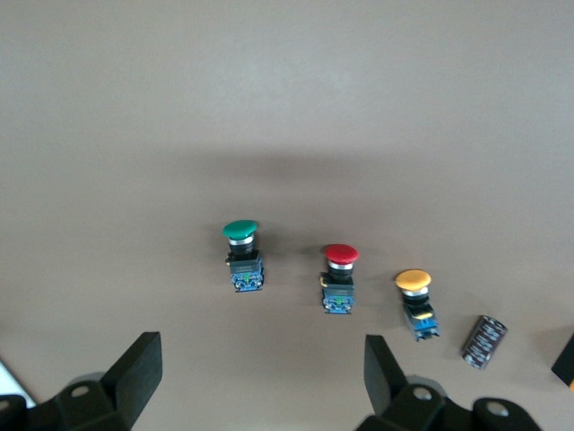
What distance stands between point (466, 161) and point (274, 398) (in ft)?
1.288

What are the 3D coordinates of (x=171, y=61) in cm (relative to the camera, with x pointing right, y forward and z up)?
(-12.2, 35.9, 16.2)

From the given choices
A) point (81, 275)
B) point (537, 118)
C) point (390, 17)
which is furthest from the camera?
point (81, 275)

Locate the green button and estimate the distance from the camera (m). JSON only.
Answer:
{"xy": [242, 256], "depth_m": 0.396}

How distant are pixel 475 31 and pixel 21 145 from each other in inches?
19.77

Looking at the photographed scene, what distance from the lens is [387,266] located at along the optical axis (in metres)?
0.424

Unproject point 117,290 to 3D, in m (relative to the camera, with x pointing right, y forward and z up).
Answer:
(-0.214, 0.431, -0.092)

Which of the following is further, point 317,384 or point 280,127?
point 317,384

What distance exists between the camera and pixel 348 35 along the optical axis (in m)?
0.353

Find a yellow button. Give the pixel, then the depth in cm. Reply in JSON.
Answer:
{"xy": [415, 301], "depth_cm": 40.7}

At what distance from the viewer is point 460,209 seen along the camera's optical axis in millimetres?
405

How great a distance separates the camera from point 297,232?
16.22 inches

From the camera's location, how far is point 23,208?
0.401 m

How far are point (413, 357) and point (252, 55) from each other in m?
0.422

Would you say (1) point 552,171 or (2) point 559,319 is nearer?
(1) point 552,171

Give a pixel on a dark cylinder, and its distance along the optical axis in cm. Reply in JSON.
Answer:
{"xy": [482, 341], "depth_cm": 42.9}

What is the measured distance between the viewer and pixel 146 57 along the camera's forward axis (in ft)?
1.173

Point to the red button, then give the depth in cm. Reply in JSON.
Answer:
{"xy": [340, 278], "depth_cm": 40.1}

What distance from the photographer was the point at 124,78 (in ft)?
1.192

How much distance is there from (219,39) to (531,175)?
37.7 centimetres

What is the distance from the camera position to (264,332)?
1.473 feet
